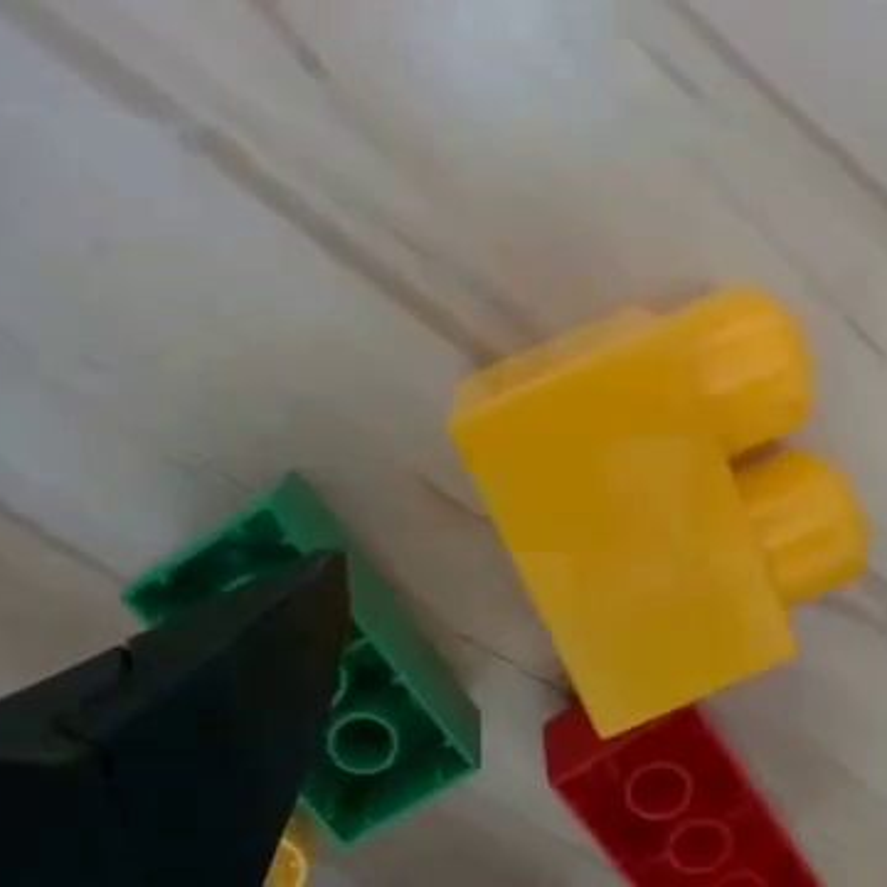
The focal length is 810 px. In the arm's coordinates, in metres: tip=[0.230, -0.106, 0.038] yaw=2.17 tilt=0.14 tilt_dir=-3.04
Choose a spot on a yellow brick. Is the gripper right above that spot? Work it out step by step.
Yellow brick: at (651, 506)
Spot straight below the gripper: (610, 531)
Offset right in the picture ≈ 0.006 m
Offset up in the picture ≈ 0.004 m
Picture right, in the arm's axes = (cos(yaw), sin(yaw)) = (cos(2.17), sin(2.17)) = (-0.564, 0.826)
Picture up, in the arm's axes = (-sin(yaw), cos(yaw)) = (-0.826, -0.564)
Move = offset right × picture right + offset up × picture up = 0.006 × (-0.564, 0.826) + 0.004 × (-0.826, -0.564) = (-0.007, 0.003) m
New position = tip + move = (0.230, -0.106) + (-0.007, 0.003) = (0.223, -0.103) m
Length of the move = √((-0.007)² + 0.003²) = 0.008 m
Lined up (within 0.02 m)? 0.008 < 0.02, so yes
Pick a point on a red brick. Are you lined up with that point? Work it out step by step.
Red brick: at (681, 794)
Spot straight below the gripper: (610, 531)
Offset right in the picture ≈ 0.016 m
Offset up in the picture ≈ -0.058 m
Picture right, in the arm's axes = (cos(yaw), sin(yaw)) = (cos(2.17), sin(2.17)) = (-0.564, 0.826)
Picture up, in the arm's axes = (-sin(yaw), cos(yaw)) = (-0.826, -0.564)
Move = offset right × picture right + offset up × picture up = 0.016 × (-0.564, 0.826) + (-0.058) × (-0.826, -0.564) = (0.039, 0.046) m
New position = tip + move = (0.230, -0.106) + (0.039, 0.046) = (0.269, -0.060) m
Length of the move = √(0.039² + 0.046²) = 0.060 m
Lined up (within 0.02 m)? 0.060 ≥ 0.02, so no
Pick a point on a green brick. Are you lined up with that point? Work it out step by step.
Green brick: at (407, 696)
Spot straight below the gripper: (610, 531)
Offset right in the picture ≈ -0.035 m
Offset up in the picture ≈ -0.038 m
Picture right, in the arm's axes = (cos(yaw), sin(yaw)) = (cos(2.17), sin(2.17)) = (-0.564, 0.826)
Picture up, in the arm's axes = (-sin(yaw), cos(yaw)) = (-0.826, -0.564)
Move = offset right × picture right + offset up × picture up = -0.035 × (-0.564, 0.826) + (-0.038) × (-0.826, -0.564) = (0.051, -0.007) m
New position = tip + move = (0.230, -0.106) + (0.051, -0.007) = (0.281, -0.113) m
Length of the move = √(0.051² + (-0.007)²) = 0.051 m
Lined up (within 0.02 m)? 0.051 ≥ 0.02, so no
